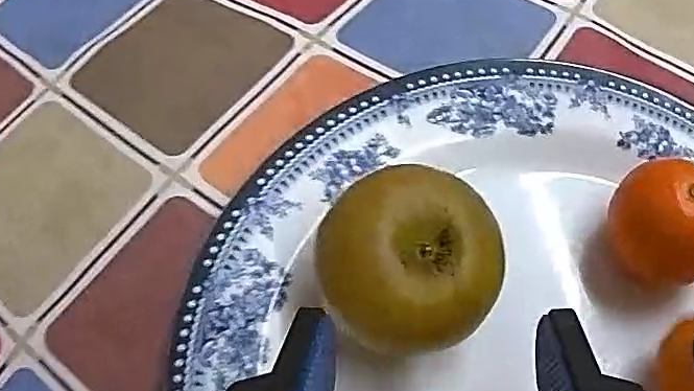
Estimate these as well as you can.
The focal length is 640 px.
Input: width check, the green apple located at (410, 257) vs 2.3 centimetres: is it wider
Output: Yes.
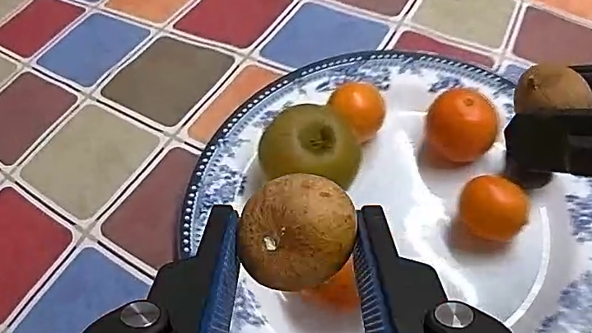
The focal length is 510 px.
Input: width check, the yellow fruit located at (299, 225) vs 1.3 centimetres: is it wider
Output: Yes.
